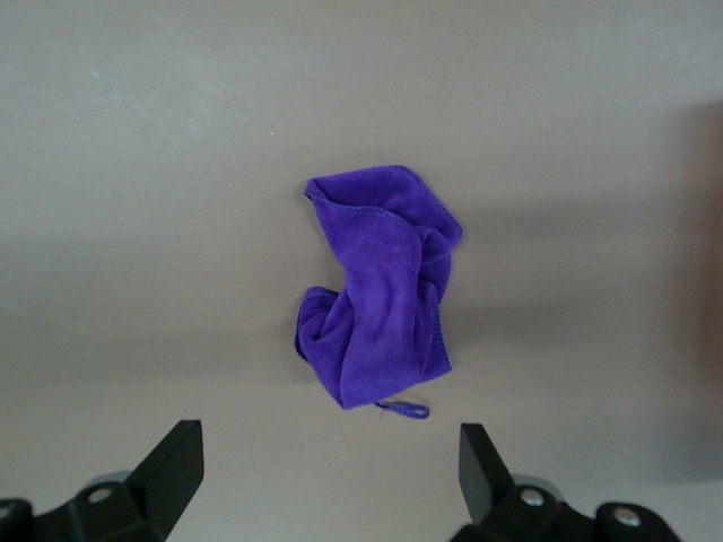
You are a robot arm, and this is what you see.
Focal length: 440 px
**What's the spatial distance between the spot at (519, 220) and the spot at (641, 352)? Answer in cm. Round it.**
16

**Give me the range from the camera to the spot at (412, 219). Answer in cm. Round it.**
32

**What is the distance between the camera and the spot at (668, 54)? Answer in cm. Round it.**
30

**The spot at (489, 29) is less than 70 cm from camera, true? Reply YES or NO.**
YES.

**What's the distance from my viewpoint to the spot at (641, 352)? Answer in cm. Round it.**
36

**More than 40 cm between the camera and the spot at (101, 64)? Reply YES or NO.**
NO.

